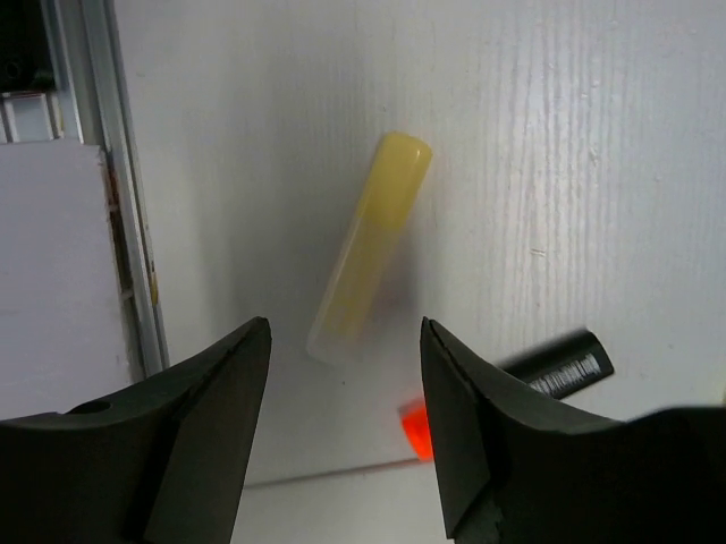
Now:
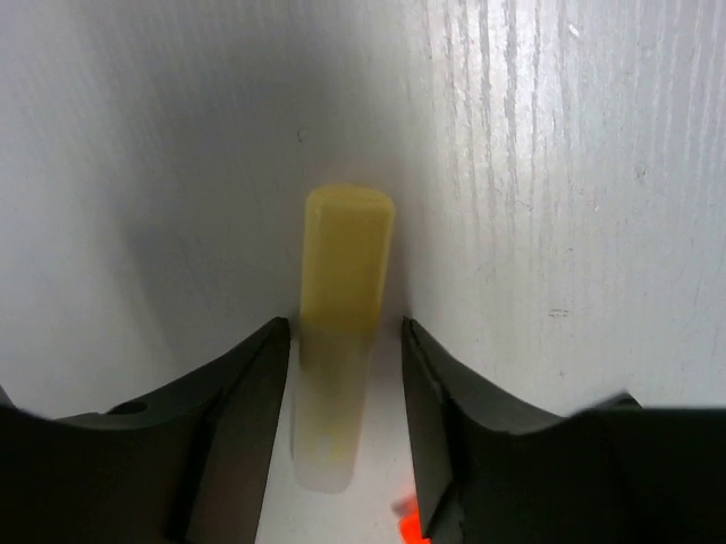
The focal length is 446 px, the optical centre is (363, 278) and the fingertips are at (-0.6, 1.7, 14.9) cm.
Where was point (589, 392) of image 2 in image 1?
[558, 324]
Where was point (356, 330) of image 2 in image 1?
[388, 233]
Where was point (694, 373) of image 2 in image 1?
[638, 318]
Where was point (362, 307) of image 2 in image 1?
[396, 218]
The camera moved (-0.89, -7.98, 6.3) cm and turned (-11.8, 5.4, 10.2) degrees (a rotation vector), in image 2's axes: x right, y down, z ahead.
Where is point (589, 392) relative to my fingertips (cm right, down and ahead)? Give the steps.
Same point in image 1: (558, 324)
Lens distortion: small
Corrected for the turn = (558, 324) rotated by (11.8, -5.4, -10.2) degrees = (508, 202)
Disparity in y = 202 - 392 = -190 px
Pixels from centre = 202 - 278 = -76 px
Depth = (focal length * move down - pixels from centre * move ahead) / disparity = (446 * (-7.98) - (-76) * 6.3) / (-190) = (-3559.08 - (-478.8)) / (-190) = -3080.28 / (-190) = 16.2 cm
Right of the camera = (x - centre x) * depth / focal length = (589 - 363) * 16.2 / 446 = 8.2 cm
Down from the camera = (y - centre y) * depth / focal length = (392 - 278) * 16.2 / 446 = 4.1 cm
Offset = (right, down, depth) - fingertips = (8.2, 4.1, 16.2) - (-0.6, 1.7, 14.9) = (8.8, 2.4, 1.3) cm
Between the fingers? no
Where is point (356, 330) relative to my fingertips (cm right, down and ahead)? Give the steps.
Same point in image 1: (388, 233)
Lens distortion: small
Corrected for the turn = (388, 233) rotated by (11.8, -5.4, -10.2) degrees = (329, 137)
Disparity in y = 137 - 330 = -193 px
Pixels from centre = 137 - 278 = -141 px
Depth = (focal length * move down - pixels from centre * move ahead) / disparity = (446 * (-7.98) - (-141) * 6.3) / (-193) = (-3559.08 - (-888.3)) / (-193) = -2670.78 / (-193) = 13.8 cm
Right of the camera = (x - centre x) * depth / focal length = (356 - 363) * 13.8 / 446 = -0.2 cm
Down from the camera = (y - centre y) * depth / focal length = (330 - 278) * 13.8 / 446 = 1.6 cm
Offset = (right, down, depth) - fingertips = (-0.2, 1.6, 13.8) - (-0.6, 1.7, 14.9) = (0.4, -0.1, -1.1) cm
Between the fingers? yes
